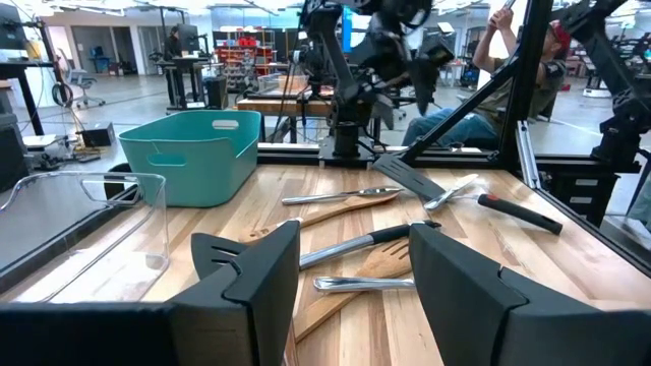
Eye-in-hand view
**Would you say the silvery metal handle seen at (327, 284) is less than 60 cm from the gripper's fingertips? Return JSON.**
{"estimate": true}

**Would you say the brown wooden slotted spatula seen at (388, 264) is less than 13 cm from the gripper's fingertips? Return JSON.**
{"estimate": false}

